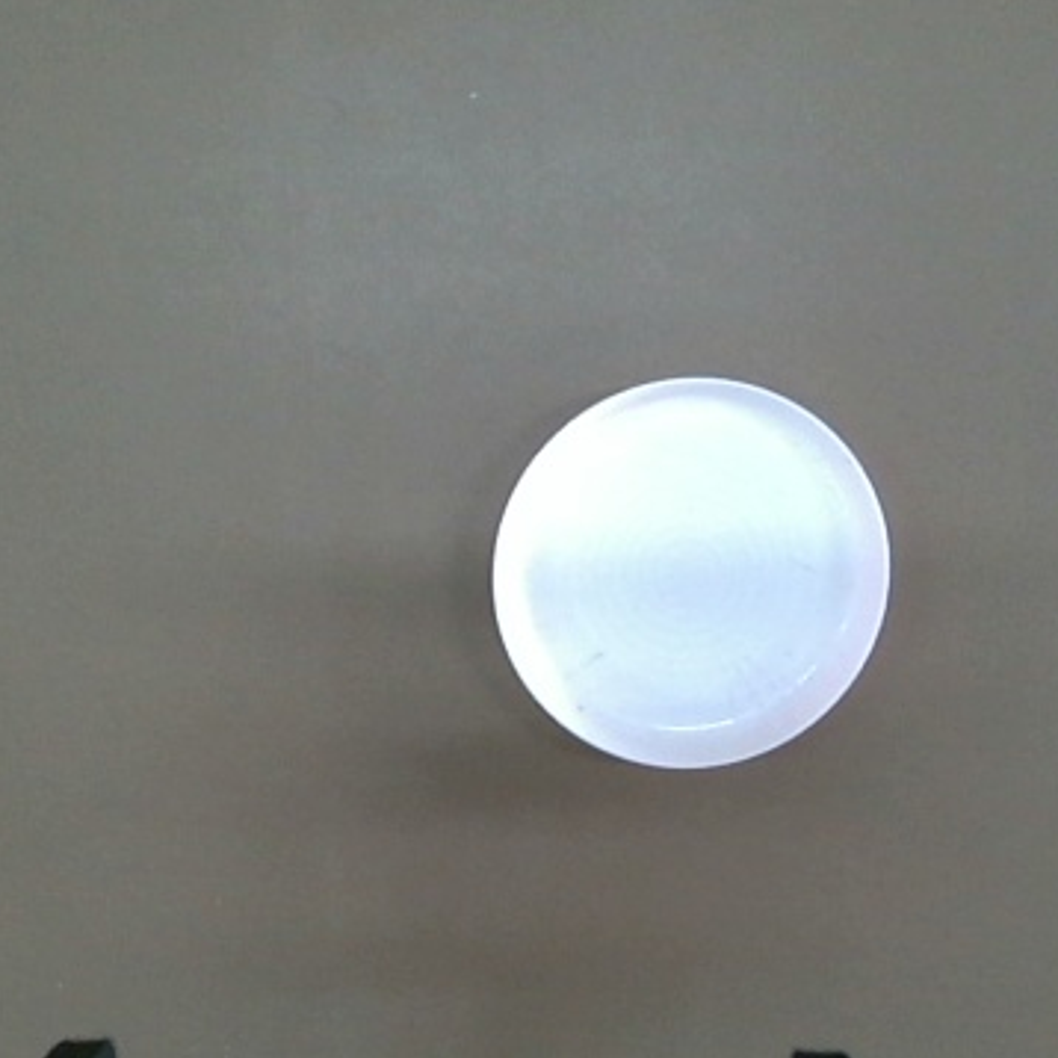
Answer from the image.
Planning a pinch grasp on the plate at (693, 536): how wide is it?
Approximately 184mm.
